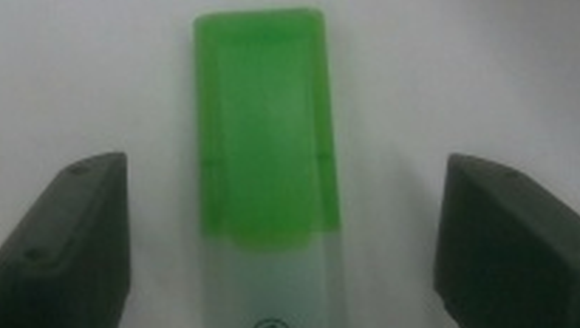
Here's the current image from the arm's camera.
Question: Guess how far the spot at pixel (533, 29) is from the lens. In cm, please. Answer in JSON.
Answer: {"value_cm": 12.2}

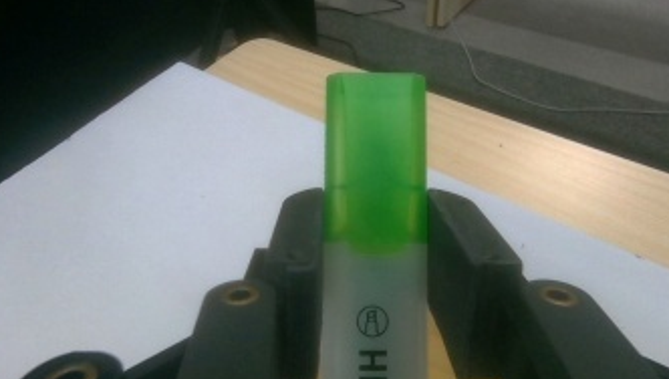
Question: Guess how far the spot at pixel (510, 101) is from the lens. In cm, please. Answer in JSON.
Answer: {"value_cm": 135.8}

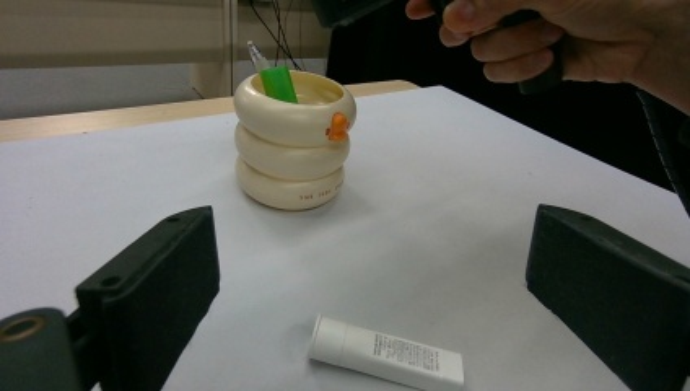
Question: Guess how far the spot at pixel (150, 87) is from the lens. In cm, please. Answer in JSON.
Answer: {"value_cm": 205.9}

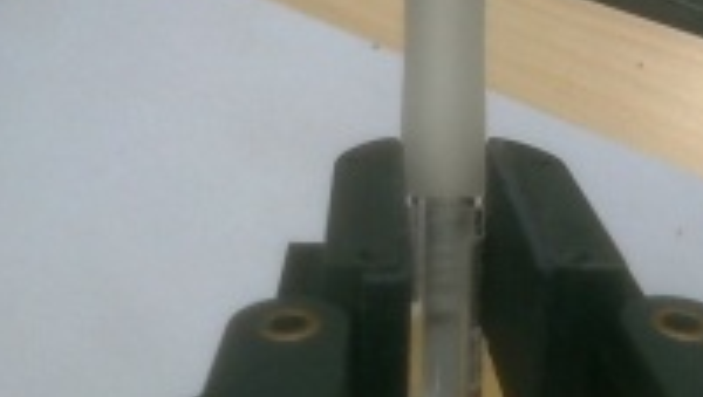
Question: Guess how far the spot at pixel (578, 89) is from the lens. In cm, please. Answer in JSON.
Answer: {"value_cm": 32.8}

